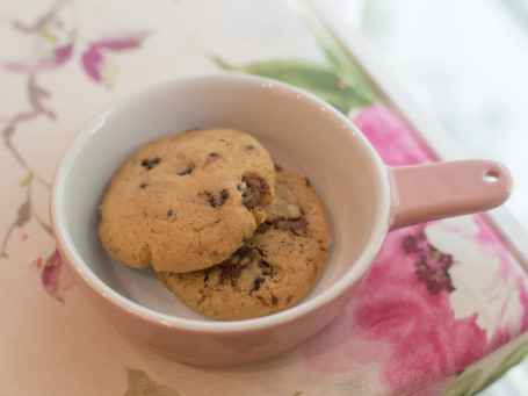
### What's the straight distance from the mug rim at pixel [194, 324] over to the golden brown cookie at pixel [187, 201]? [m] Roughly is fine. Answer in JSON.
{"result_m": 0.06}

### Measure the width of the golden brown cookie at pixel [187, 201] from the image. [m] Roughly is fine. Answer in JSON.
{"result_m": 0.07}

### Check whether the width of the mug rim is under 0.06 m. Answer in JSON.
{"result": false}

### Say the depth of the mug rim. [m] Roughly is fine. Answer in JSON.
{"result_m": 0.26}

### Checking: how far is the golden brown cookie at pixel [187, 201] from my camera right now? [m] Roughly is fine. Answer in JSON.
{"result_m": 0.30}

